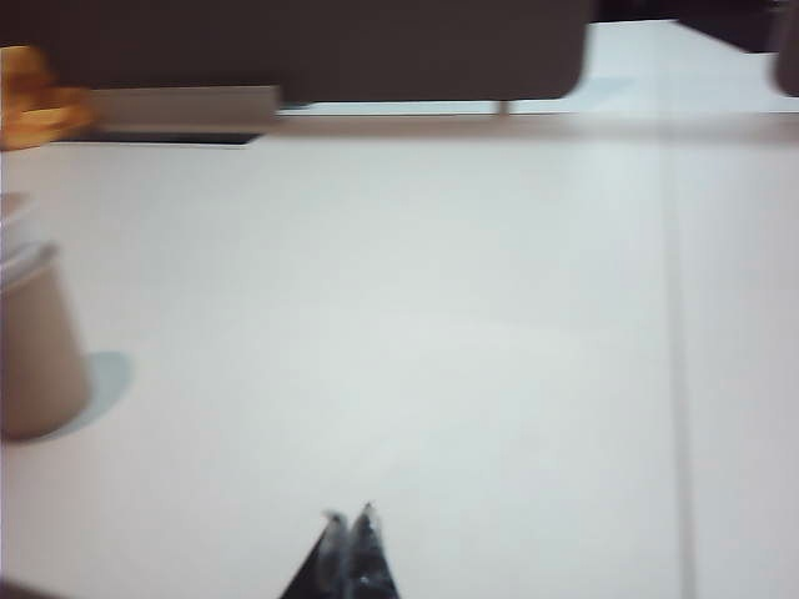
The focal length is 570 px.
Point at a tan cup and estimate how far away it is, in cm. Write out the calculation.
Pixel: (43, 377)
Opposite edges: (44, 247), (44, 433)
Apparent size = 433 − 247 = 186 px
Physical size ≈ 10.5 cm
Distance = focal length × physical size ÷ apparent size = 570 × 10.5 ÷ 186 = 32.2 cm
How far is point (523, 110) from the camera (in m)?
0.777
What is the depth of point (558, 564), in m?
0.228
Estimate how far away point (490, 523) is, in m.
0.247
